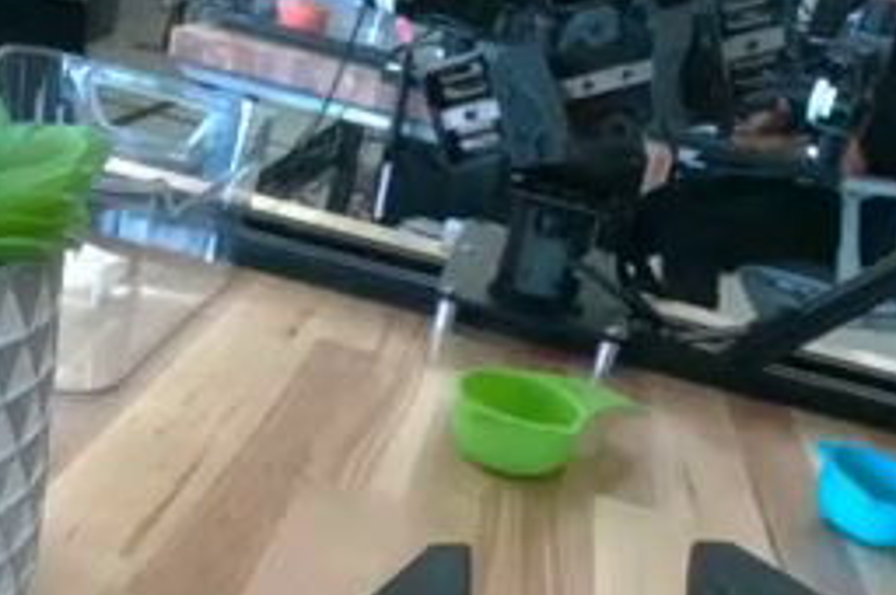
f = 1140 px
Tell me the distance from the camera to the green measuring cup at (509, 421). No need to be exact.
About 53 cm.
